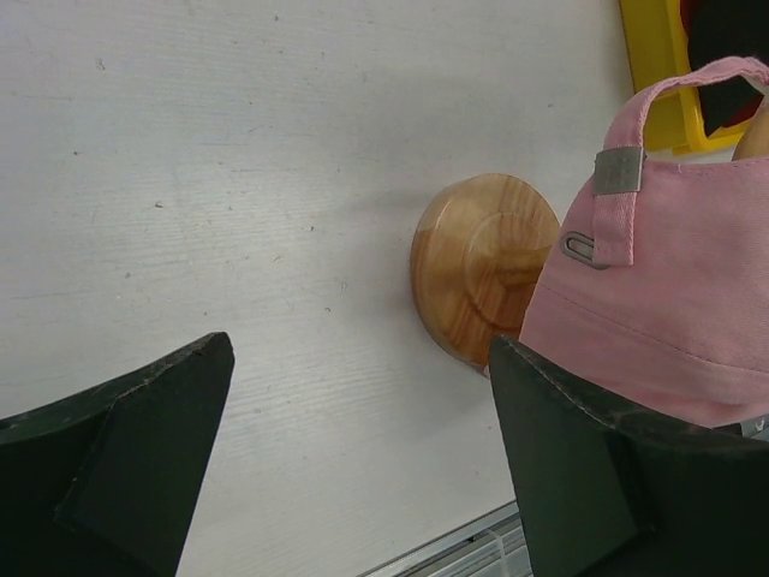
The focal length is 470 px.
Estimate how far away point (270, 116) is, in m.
0.303
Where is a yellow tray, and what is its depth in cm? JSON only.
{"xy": [655, 35], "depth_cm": 45.5}
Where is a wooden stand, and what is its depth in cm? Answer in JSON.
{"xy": [487, 233], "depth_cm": 35.6}
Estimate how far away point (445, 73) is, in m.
0.373
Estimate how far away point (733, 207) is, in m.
0.180
